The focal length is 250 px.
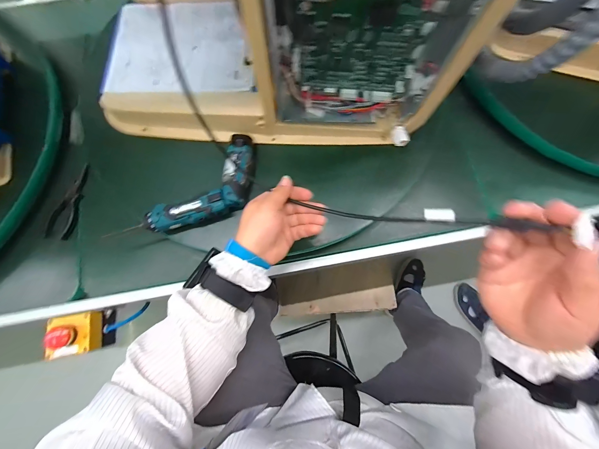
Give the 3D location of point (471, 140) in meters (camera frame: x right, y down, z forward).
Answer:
(0.411, -0.200, 0.602)

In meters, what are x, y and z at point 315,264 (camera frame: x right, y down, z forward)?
(0.031, 0.076, 0.483)

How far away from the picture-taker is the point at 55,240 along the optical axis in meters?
0.470

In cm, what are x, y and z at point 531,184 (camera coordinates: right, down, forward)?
(55.0, -9.4, 59.8)

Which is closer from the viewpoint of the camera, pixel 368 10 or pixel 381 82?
pixel 368 10

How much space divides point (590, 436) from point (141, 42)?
2.744 feet

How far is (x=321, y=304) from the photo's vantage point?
80.3cm

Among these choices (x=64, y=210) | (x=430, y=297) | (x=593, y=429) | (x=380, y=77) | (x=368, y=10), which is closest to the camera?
(x=593, y=429)

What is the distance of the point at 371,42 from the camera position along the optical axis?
0.340 m

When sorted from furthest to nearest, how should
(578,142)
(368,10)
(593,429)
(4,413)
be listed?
1. (4,413)
2. (578,142)
3. (368,10)
4. (593,429)

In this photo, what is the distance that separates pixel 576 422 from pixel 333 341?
0.557 meters

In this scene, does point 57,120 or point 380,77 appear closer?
point 380,77

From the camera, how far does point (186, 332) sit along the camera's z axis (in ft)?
0.943

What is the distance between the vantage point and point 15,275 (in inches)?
18.55

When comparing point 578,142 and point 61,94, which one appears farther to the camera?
point 578,142

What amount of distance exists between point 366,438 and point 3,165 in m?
0.703

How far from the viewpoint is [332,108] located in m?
0.440

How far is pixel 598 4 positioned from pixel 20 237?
2.750 ft

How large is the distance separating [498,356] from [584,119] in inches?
25.60

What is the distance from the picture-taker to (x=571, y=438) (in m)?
0.224

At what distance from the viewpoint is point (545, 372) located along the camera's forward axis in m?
0.224

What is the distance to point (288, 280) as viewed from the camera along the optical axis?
0.794 meters

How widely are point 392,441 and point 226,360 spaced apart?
273 mm
